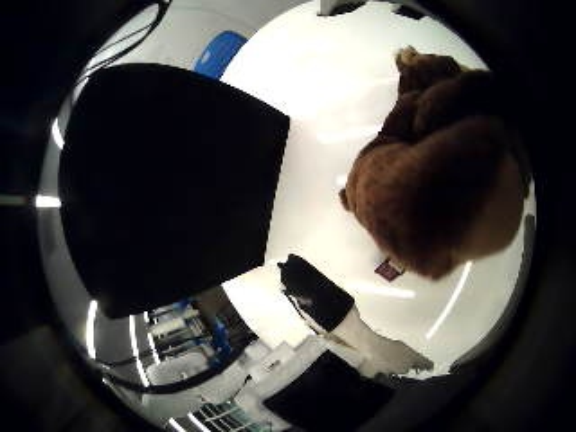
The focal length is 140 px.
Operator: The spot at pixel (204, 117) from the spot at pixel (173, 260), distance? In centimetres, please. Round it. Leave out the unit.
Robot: 15
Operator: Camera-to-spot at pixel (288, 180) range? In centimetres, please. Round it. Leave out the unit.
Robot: 20
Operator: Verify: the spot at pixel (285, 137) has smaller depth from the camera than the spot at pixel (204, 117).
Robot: no
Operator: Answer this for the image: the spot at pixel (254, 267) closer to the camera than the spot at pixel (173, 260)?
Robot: no
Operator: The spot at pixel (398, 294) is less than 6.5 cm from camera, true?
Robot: no
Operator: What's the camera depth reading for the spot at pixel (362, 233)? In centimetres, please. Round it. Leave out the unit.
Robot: 14
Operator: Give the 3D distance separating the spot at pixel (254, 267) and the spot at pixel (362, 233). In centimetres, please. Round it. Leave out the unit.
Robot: 19
